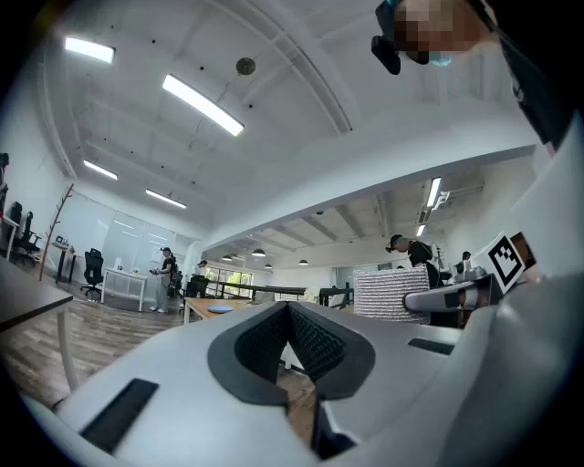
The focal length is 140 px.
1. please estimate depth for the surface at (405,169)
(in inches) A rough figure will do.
47
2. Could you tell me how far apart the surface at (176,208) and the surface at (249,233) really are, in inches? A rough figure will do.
123
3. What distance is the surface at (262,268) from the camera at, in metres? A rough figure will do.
6.64
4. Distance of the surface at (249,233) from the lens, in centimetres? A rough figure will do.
310
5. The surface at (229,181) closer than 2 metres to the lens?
No.
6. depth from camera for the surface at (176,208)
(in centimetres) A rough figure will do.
386
